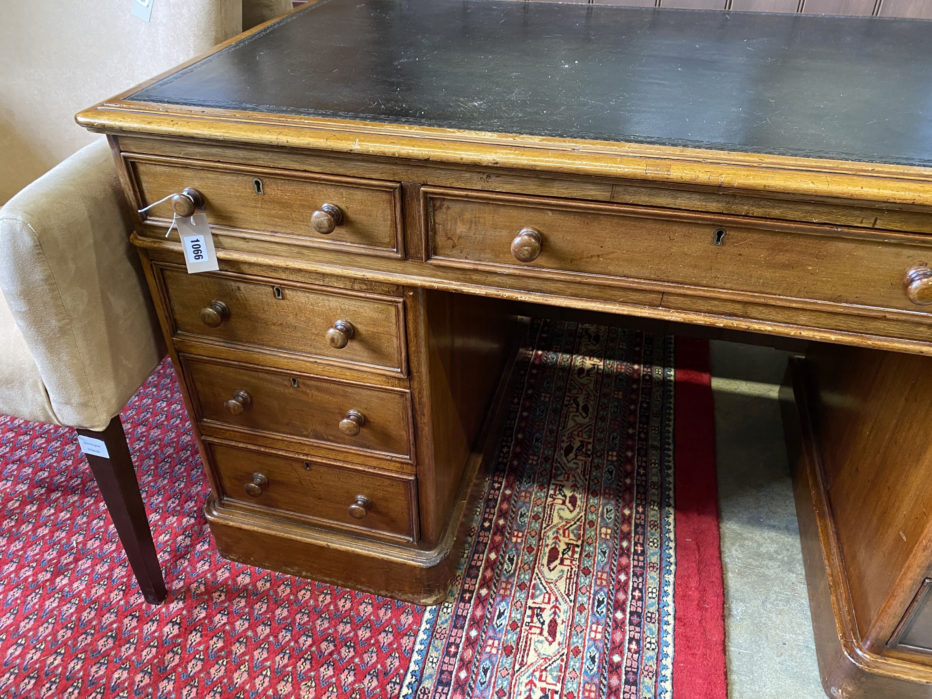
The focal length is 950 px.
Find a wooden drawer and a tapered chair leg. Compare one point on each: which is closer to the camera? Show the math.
Wooden drawer: pixel (277, 202), depth ~ 118.5 cm
Tapered chair leg: pixel (126, 505), depth ~ 143.7 cm
Comparison: 118.5 < 143.7
Closer: wooden drawer
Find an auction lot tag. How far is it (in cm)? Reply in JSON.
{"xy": [198, 243], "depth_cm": 123.6}
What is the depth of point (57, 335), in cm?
124.5
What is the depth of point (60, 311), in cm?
122.7
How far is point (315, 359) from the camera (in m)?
1.331
